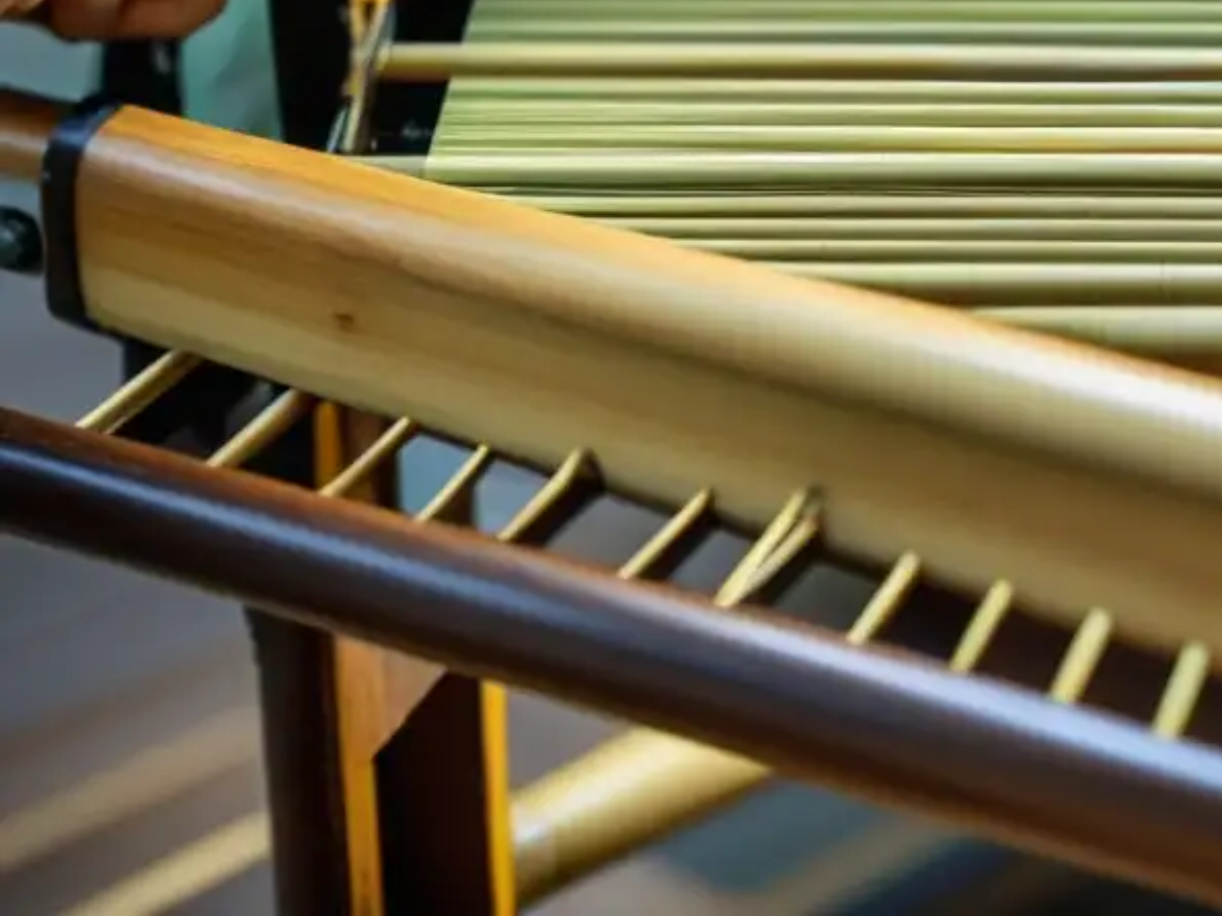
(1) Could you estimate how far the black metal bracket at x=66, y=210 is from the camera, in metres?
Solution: 0.907
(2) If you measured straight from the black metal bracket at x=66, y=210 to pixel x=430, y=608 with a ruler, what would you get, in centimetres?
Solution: 17.7
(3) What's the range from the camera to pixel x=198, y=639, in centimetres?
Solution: 138.2
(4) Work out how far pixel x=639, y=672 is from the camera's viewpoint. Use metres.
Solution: 0.781
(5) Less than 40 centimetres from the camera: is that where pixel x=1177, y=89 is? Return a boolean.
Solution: False
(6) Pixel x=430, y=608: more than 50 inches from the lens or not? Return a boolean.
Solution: False
